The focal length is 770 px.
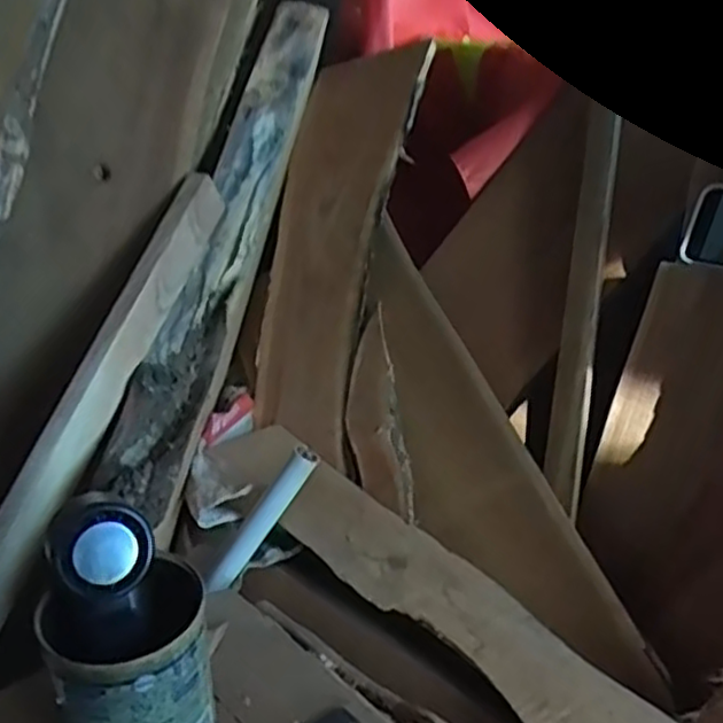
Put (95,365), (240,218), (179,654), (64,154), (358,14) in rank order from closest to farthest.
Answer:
(179,654)
(95,365)
(64,154)
(240,218)
(358,14)

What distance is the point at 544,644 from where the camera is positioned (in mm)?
608

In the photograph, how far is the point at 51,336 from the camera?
2.562 ft

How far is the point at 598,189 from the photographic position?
2.659ft

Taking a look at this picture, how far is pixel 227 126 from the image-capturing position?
3.076 feet

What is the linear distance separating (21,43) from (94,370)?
1.022 feet

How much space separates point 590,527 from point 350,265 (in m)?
0.424

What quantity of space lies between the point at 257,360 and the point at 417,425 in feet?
0.902

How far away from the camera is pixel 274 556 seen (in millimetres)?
748

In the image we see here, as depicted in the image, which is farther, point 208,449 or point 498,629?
point 208,449

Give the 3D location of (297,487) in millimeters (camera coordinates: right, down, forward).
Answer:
(-58, 115, 706)

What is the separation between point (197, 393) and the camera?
0.762 m

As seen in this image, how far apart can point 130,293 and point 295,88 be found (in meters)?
0.393

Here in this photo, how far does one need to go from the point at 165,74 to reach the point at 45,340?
30.1cm

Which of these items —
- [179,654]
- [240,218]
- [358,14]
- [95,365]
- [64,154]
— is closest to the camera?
[179,654]

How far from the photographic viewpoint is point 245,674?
1.904 feet

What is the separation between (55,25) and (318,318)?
1.354ft

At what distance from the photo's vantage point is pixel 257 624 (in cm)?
61.8

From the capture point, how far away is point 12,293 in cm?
74.8

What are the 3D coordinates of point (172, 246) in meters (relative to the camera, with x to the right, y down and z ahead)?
(-0.185, -0.113, 0.760)

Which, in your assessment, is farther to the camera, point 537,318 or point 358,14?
point 358,14

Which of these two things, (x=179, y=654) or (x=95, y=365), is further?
(x=95, y=365)

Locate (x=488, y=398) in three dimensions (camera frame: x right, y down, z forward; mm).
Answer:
(125, 37, 763)
